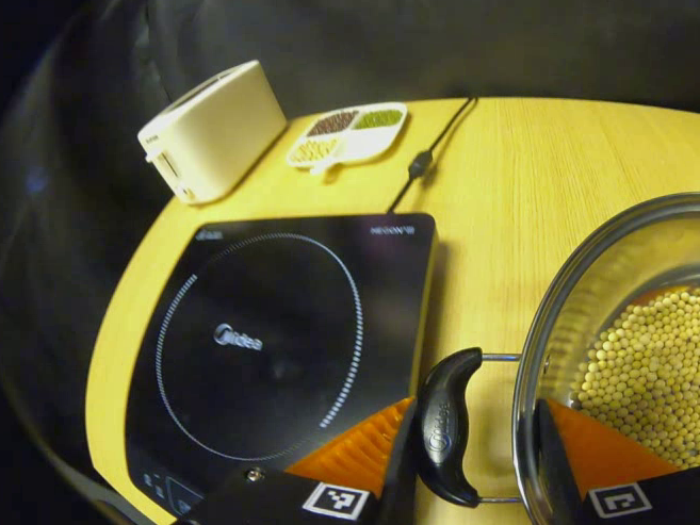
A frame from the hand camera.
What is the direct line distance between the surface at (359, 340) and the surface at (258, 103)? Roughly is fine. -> 48 cm
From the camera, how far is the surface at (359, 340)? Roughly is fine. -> 21 cm
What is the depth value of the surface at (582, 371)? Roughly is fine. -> 15 cm
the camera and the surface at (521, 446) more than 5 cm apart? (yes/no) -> Yes
